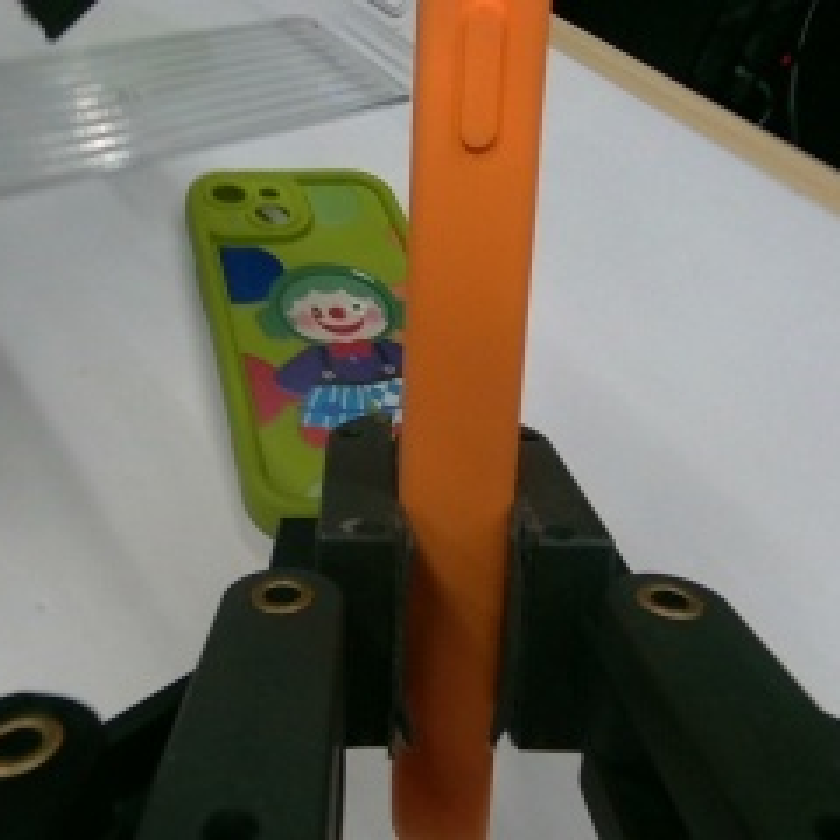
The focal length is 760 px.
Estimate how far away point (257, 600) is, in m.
0.07
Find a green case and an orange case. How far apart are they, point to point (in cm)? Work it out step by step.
Green case: at (292, 299), depth ≈ 23.5 cm
Orange case: at (467, 330), depth ≈ 7.3 cm
Gap across the image ≈ 4.2 cm
Depth gap = 23.5 − 7.3 = 16.2 cm
Distance = √(gap across the image² + depth gap²) = √(4.2² + 16.2²) = 16.7 cm
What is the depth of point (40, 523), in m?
0.18
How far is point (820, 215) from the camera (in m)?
0.34
